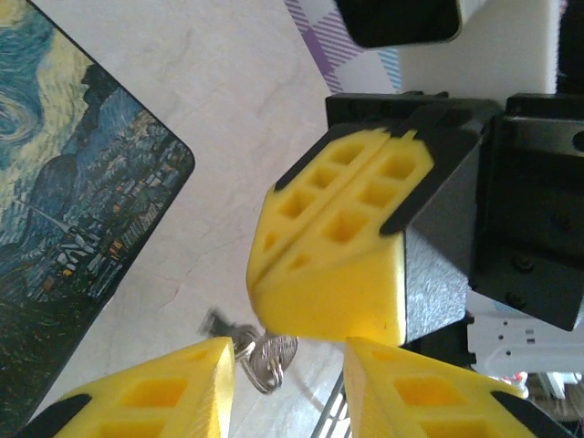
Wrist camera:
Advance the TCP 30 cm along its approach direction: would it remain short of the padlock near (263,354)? nope
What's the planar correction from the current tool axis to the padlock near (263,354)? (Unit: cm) Shift 2.6 cm left and 23.0 cm down.
